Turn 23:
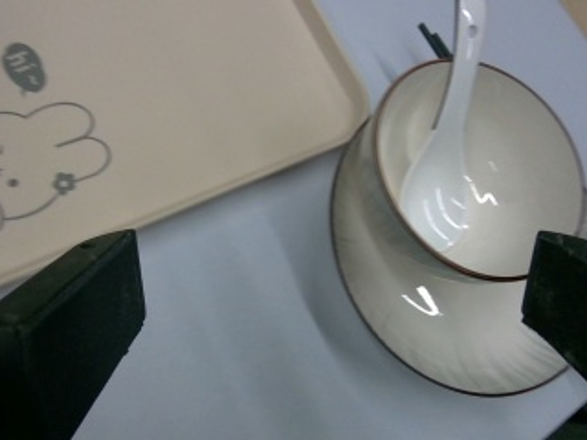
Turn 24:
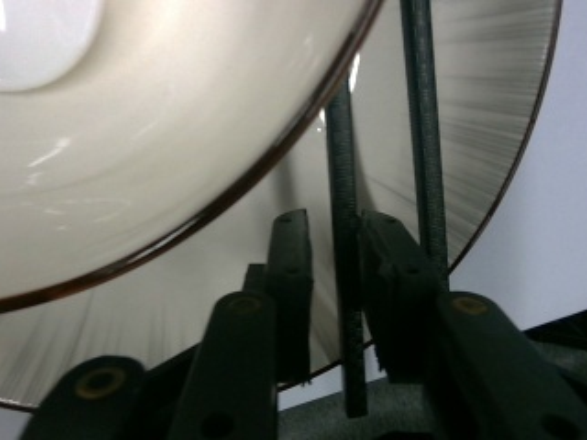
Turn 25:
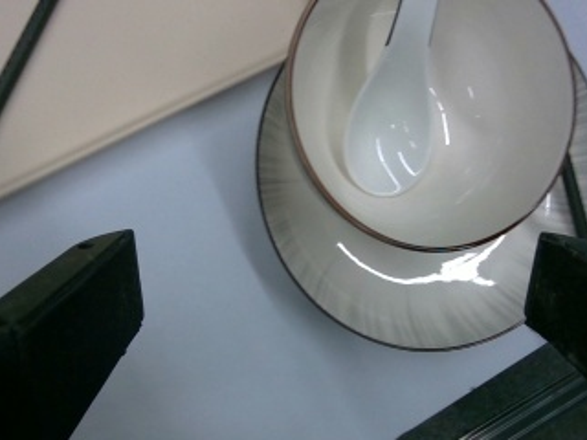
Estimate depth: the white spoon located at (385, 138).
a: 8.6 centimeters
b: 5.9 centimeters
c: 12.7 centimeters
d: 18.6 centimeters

d

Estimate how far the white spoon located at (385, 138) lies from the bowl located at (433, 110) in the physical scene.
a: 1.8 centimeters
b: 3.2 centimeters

b

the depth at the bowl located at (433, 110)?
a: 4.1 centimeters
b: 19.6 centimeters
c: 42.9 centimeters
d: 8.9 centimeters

b

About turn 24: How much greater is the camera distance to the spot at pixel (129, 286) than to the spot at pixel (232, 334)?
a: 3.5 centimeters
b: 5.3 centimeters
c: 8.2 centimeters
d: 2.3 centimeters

b

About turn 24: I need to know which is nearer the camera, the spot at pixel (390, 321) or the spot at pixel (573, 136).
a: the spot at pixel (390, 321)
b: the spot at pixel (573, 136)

a

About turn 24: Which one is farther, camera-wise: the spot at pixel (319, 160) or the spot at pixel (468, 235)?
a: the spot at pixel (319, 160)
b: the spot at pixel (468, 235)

a

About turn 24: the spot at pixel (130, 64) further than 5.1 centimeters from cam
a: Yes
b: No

a

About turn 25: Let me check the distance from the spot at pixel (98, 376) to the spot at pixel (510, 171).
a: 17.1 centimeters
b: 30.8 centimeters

a

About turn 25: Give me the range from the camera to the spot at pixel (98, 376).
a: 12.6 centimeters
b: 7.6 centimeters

b

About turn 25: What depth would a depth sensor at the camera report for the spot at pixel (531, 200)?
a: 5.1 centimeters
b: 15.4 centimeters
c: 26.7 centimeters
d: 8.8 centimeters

b

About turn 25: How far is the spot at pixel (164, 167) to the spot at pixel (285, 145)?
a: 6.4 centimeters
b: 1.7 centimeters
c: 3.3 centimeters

a

